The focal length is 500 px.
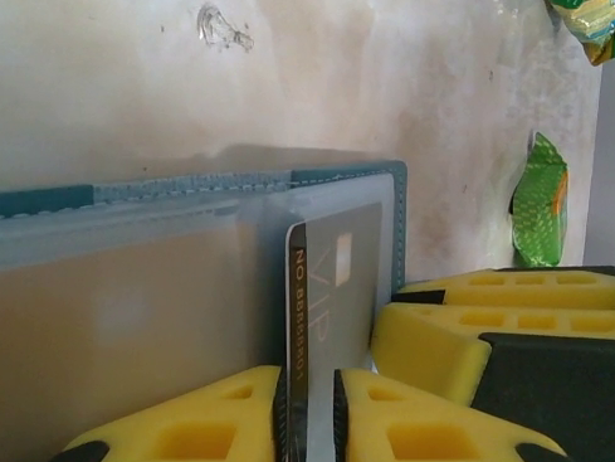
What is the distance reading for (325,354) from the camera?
115 millimetres

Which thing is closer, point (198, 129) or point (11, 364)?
point (11, 364)

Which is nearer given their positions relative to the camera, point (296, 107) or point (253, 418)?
point (253, 418)

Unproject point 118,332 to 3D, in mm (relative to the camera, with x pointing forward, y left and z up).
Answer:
(79, 30, -16)

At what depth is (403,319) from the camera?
12.4cm

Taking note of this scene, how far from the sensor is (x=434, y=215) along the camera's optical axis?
7.03 inches

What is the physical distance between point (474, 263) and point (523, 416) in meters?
0.128

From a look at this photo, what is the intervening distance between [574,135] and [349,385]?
0.346 metres

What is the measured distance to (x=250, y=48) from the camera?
0.320 ft

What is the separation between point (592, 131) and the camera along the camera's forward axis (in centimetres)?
41.8

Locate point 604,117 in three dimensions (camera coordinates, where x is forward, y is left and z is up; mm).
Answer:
(495, -303, 116)

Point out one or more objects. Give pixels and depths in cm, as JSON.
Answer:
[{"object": "small green packet", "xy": [538, 200], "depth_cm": 24.6}, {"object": "card holder", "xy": [166, 184], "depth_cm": 8.7}]

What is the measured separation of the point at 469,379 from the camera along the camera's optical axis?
103 mm

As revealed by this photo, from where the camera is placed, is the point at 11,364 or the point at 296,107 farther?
the point at 296,107

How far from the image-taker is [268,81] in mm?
103

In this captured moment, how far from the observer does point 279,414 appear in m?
0.087

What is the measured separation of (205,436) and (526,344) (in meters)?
0.065

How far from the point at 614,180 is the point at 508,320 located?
1.567 feet
